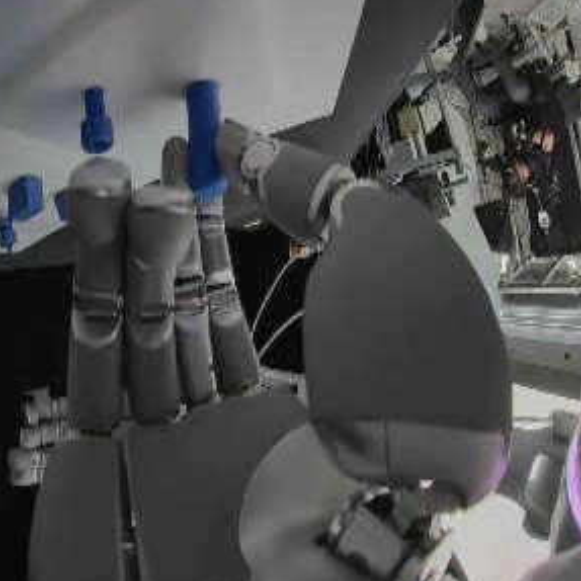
1. Do you think point 197,158 or point 250,23 is closer to the camera? Reply in plain English.
It's point 250,23.
2. Is the small blue peg @ 207,136 or is point 243,5 the farther one from the camera? Reply in plain English.
The small blue peg @ 207,136 sits farther back.
3. For this image, determine the depth of point 347,98. Answer in meters. Reply in plain English.
Roughly 0.191 m from the viewpoint.
4. the camera and point 185,41 less than 0.16 m apart?
Yes.
